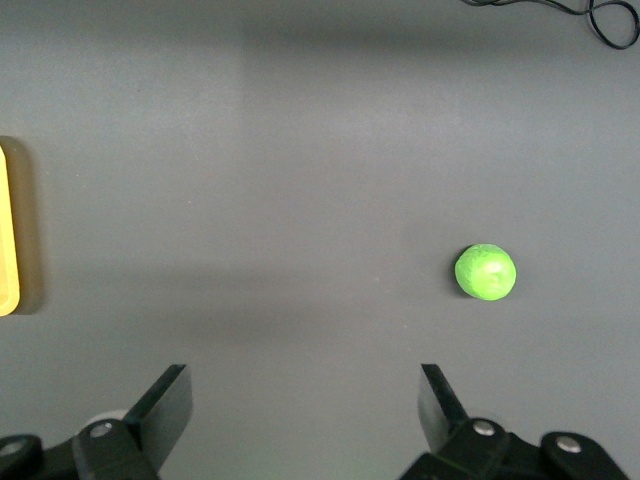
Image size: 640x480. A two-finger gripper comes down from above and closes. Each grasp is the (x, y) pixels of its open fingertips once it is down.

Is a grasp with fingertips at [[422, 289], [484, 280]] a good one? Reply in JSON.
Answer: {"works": false, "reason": "finger_hits_object"}

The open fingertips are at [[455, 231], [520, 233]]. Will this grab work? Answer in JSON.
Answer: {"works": false, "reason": "misses"}

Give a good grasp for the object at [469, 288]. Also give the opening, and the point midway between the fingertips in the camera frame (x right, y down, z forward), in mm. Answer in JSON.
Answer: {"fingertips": [[465, 298], [504, 244]], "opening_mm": 90, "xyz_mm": [220, 41, 524]}

